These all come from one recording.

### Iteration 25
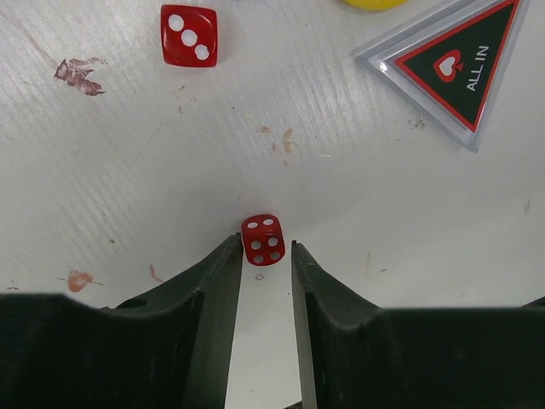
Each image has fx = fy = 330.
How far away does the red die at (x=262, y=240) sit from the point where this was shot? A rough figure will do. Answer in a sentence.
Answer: By my estimate, the red die at (x=262, y=240) is 0.15m from the camera.
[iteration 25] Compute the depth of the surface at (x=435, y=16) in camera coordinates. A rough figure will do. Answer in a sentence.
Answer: The surface at (x=435, y=16) lies at roughly 0.13m from the camera.
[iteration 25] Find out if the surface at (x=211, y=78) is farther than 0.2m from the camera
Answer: No

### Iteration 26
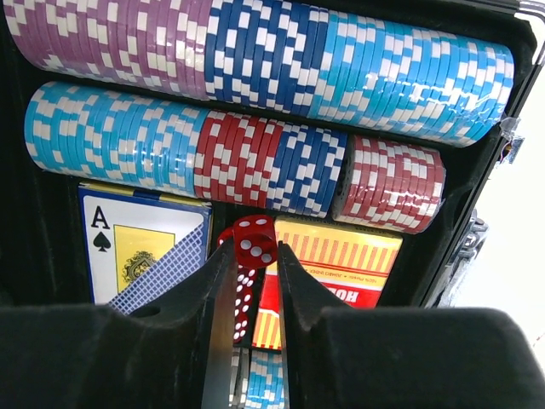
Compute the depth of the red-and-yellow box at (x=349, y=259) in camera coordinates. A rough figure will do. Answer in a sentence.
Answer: The red-and-yellow box at (x=349, y=259) has a depth from the camera of 0.17m.

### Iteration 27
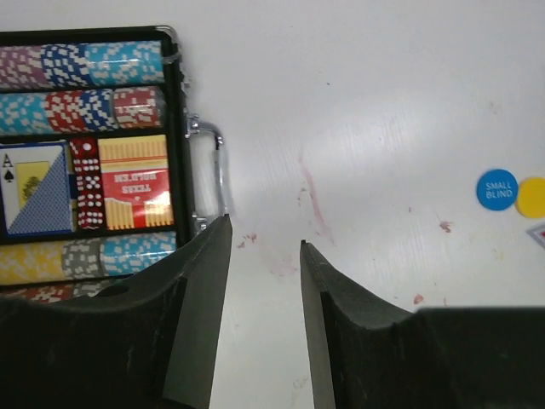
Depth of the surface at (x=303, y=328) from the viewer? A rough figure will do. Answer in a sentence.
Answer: The distance between the lens and the surface at (x=303, y=328) is 0.38m.
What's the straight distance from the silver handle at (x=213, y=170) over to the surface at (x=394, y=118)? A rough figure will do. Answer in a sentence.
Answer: The Euclidean distance from the silver handle at (x=213, y=170) to the surface at (x=394, y=118) measures 0.21m.
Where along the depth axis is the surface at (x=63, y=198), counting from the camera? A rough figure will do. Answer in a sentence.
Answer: The depth of the surface at (x=63, y=198) is 0.33m.

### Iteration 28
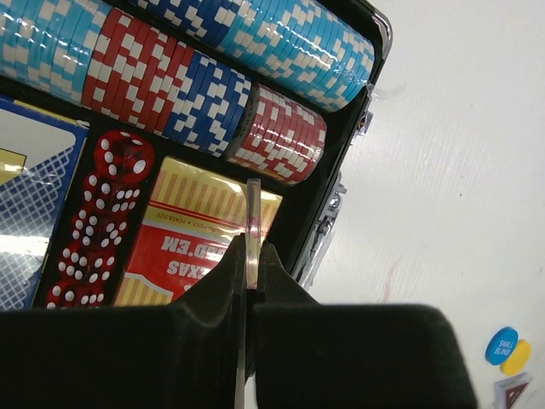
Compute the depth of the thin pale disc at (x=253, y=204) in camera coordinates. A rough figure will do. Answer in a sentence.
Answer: Seen from the camera, the thin pale disc at (x=253, y=204) lies at a depth of 0.15m.
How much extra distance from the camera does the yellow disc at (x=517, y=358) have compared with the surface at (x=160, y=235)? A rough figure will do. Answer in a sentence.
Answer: Subtracting the depth of the surface at (x=160, y=235) from that of the yellow disc at (x=517, y=358) gives 0.26m.
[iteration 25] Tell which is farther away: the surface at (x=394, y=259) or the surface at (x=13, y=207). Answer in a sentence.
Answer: Checking the surface at (x=394, y=259) against the surface at (x=13, y=207), the farther from the camera turns out to be the surface at (x=394, y=259).

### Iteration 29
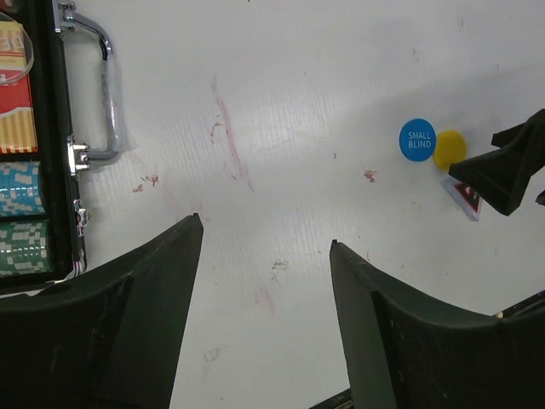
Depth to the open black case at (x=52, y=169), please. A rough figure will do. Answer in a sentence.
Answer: The distance between the camera and the open black case at (x=52, y=169) comes out to 0.24m.

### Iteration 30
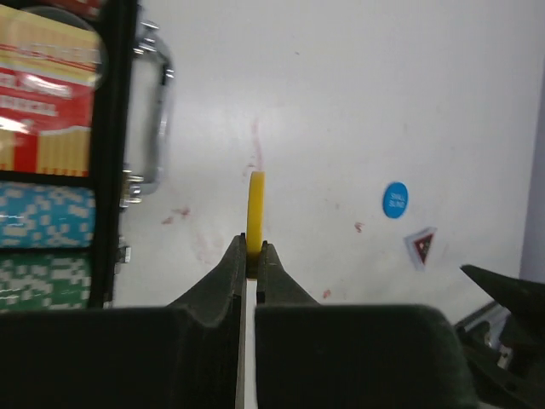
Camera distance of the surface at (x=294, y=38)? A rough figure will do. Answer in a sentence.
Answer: The z-distance from the camera to the surface at (x=294, y=38) is 0.33m.
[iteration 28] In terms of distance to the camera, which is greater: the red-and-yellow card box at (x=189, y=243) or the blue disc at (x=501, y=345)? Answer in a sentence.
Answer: In terms of distance to the camera, between the red-and-yellow card box at (x=189, y=243) and the blue disc at (x=501, y=345) the larger belongs to the blue disc.
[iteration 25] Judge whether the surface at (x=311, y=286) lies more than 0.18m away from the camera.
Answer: No
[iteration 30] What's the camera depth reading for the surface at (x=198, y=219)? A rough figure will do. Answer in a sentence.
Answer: Measured from the camera, the surface at (x=198, y=219) is 0.30m away.
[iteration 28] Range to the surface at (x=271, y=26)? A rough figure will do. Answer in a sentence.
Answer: In camera coordinates, the surface at (x=271, y=26) has a depth of 0.13m.
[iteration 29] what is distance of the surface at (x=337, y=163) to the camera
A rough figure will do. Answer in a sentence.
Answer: The estimated depth of the surface at (x=337, y=163) from the camera is 0.36m.
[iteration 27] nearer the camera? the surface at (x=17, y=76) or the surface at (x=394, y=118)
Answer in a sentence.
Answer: Looking at the surface at (x=17, y=76) and the surface at (x=394, y=118), the camera sits closer to the surface at (x=17, y=76).
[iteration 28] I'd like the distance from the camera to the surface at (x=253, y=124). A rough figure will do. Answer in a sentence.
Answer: The distance from the camera to the surface at (x=253, y=124) is 0.14m.
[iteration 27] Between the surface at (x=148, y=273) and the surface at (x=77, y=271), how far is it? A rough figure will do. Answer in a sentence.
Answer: The 3D distance between the surface at (x=77, y=271) and the surface at (x=148, y=273) comes to 0.28m.
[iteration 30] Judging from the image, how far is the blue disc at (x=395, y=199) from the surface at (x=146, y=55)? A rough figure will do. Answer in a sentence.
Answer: In the real scene, the blue disc at (x=395, y=199) and the surface at (x=146, y=55) are separated by 0.35m, point to point.
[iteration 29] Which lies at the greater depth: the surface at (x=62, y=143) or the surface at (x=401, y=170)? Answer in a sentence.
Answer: When the surface at (x=62, y=143) and the surface at (x=401, y=170) are compared by camera distance, the farther is the surface at (x=401, y=170).
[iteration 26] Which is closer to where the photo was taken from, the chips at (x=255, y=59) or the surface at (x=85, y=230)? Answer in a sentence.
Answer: Between the chips at (x=255, y=59) and the surface at (x=85, y=230), the lens is nearest to the chips at (x=255, y=59).
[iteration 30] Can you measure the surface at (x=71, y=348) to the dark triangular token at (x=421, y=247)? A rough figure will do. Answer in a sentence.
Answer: A string stretched from the surface at (x=71, y=348) to the dark triangular token at (x=421, y=247) would measure 0.53m.
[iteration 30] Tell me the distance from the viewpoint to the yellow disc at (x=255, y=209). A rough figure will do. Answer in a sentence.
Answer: The distance between the camera and the yellow disc at (x=255, y=209) comes out to 0.13m.
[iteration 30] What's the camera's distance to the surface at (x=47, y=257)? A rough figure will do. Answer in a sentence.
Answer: The range from the camera to the surface at (x=47, y=257) is 0.20m.
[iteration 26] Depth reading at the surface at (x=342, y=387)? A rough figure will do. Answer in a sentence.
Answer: Along the camera's viewing axis, the surface at (x=342, y=387) is 0.03m out.
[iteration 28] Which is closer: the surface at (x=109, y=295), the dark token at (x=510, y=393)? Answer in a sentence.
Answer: Looking at the surface at (x=109, y=295) and the dark token at (x=510, y=393), the camera sits closer to the surface at (x=109, y=295).
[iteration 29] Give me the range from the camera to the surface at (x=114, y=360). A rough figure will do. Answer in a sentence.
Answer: Measured from the camera, the surface at (x=114, y=360) is 0.07m away.
